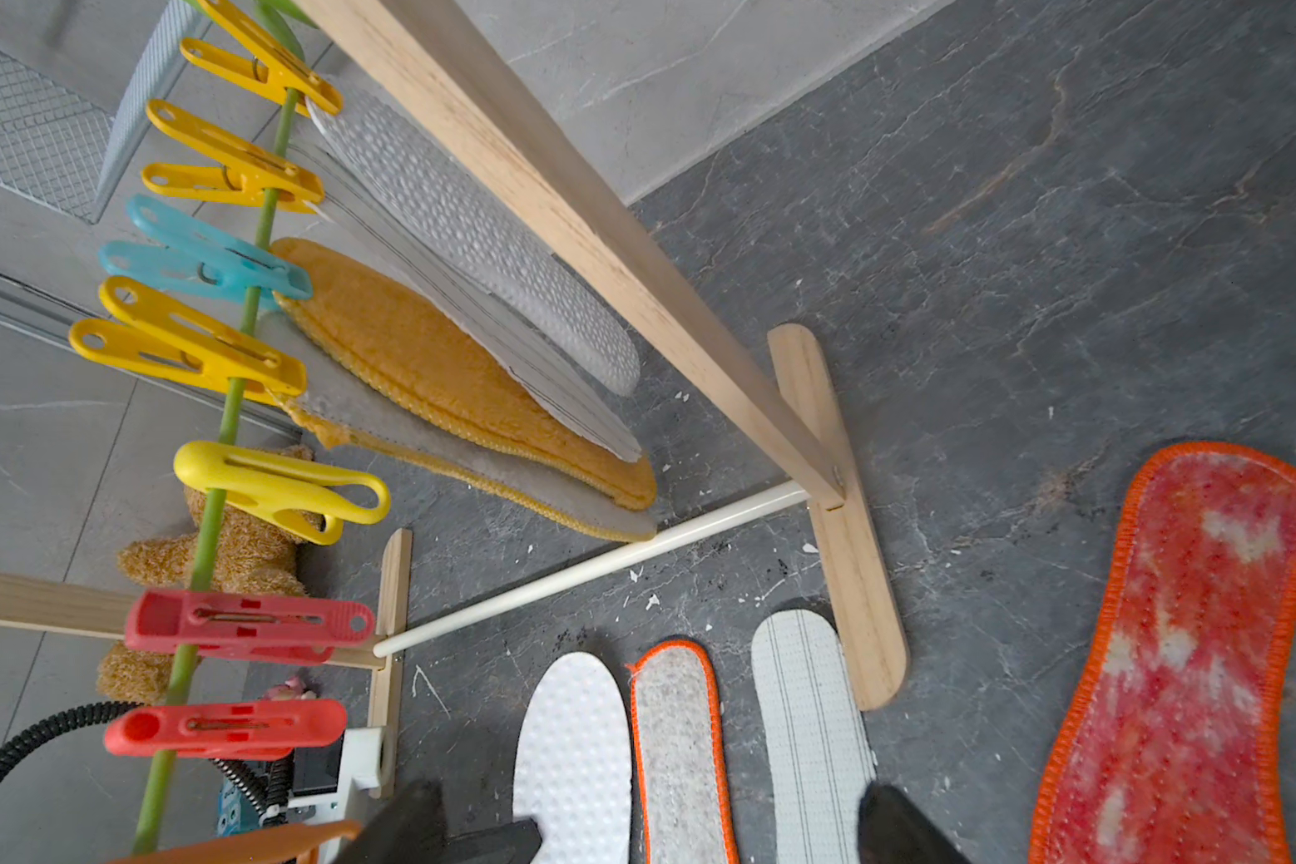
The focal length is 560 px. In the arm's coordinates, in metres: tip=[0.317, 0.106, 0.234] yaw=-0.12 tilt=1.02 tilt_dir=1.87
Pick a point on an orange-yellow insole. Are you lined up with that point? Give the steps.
Orange-yellow insole: at (451, 378)
Spot straight below the gripper: (920, 782)
Offset right in the image ≈ -0.132 m
Offset up in the image ≈ 0.149 m
Image right, in the arm's axes = (cos(yaw), sin(yaw)) = (cos(-0.12), sin(-0.12)) = (0.993, -0.120)
Image up, in the arm's axes = (-sin(yaw), cos(yaw)) = (0.120, 0.993)
Move = offset right · image right + offset up · image up = -0.132 · (0.993, -0.120) + 0.149 · (0.120, 0.993) = (-0.113, 0.164) m
New position = tip + move = (0.317, 0.106) + (-0.113, 0.164) = (0.204, 0.270) m
Length of the move = √((-0.113)² + 0.164²) = 0.199 m
Lined up (within 0.02 m)? 0.199 ≥ 0.02, so no
